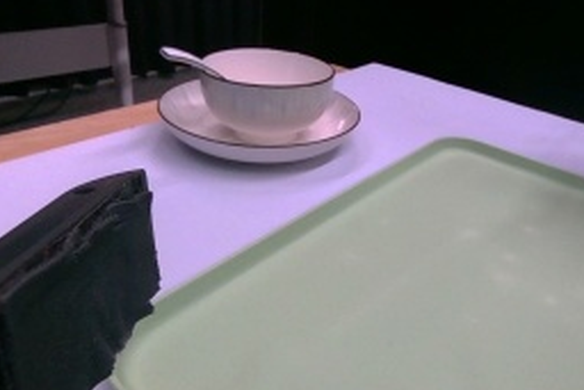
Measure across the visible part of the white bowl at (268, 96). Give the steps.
Actual span ≈ 10.4 cm
Edge pixels: (204, 95), (331, 95)
Span in pixels = 331 - 204 = 127 px
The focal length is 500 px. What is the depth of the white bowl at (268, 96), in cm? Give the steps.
Depth = focal length × actual span / span in pixels = 500 × 10.4 / 127 = 40.9 cm
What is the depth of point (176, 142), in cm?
44.3
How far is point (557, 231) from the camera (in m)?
0.369
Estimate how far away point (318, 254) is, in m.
0.311
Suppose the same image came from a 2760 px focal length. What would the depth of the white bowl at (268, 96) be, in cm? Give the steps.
Depth = focal length × actual span / span in pixels = 2760 × 10.4 / 127 = 226.0 cm
